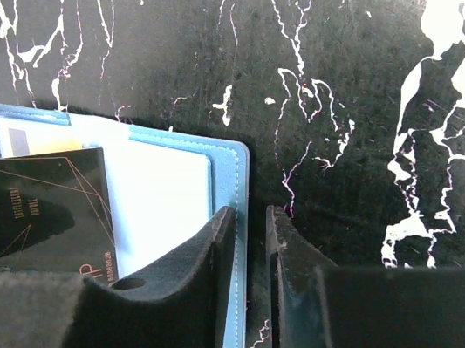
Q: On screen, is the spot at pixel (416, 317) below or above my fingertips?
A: below
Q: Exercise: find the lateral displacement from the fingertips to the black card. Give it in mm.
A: 95 millimeters to the left
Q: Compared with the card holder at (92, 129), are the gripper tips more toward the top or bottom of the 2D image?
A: bottom
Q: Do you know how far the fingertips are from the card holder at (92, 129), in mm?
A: 93 millimeters
